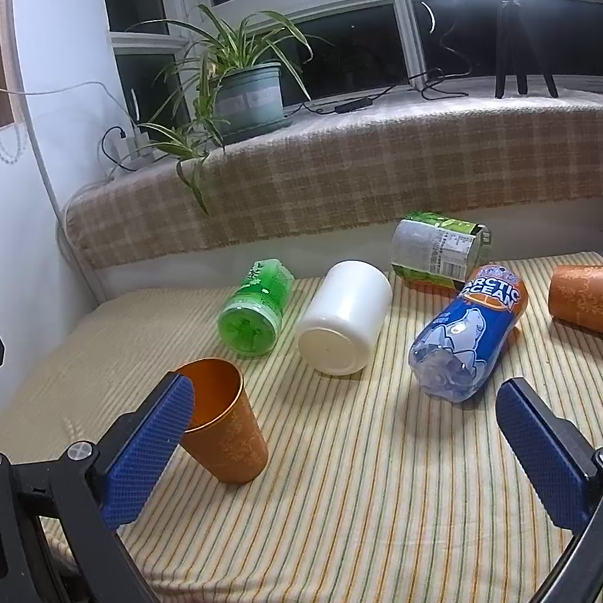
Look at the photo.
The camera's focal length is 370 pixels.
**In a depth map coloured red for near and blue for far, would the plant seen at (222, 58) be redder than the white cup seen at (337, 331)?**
no

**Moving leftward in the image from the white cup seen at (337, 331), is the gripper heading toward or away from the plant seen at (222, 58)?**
toward

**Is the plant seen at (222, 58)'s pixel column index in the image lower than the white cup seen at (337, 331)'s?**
yes

